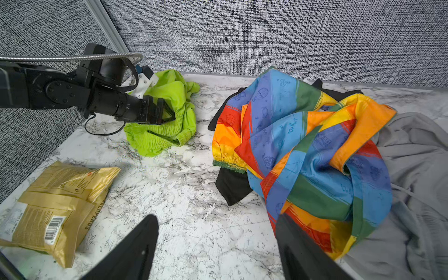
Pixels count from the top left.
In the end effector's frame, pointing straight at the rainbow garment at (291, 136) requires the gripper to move down.
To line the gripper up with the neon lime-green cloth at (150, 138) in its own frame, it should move 187 millimeters left and 122 millimeters down.
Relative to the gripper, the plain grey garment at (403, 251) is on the right.
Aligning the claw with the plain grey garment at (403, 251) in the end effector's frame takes 287 millimeters right and 170 millimeters down.
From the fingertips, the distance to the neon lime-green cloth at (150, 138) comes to 402 millimeters.
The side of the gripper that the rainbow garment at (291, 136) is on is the right.
